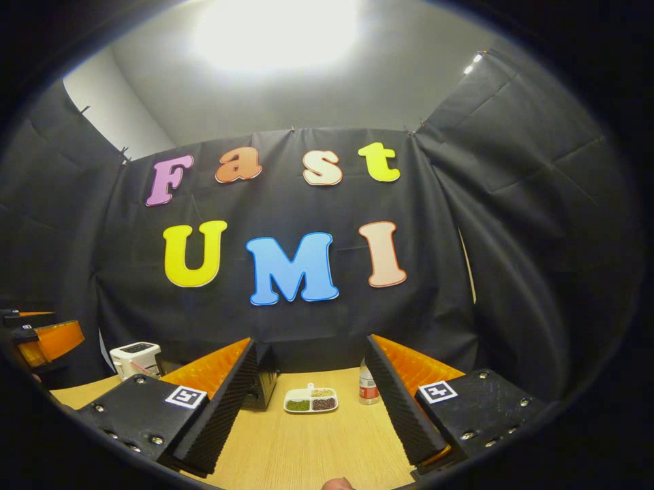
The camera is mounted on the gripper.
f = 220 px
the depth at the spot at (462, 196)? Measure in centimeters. 99.8
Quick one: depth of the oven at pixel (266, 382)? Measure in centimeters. 57.8
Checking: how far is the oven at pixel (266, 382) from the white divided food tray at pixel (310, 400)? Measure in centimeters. 17.0
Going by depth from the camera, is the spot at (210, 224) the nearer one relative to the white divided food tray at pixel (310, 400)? No
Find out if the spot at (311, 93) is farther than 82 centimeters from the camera Yes
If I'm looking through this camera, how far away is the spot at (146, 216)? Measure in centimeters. 93.1
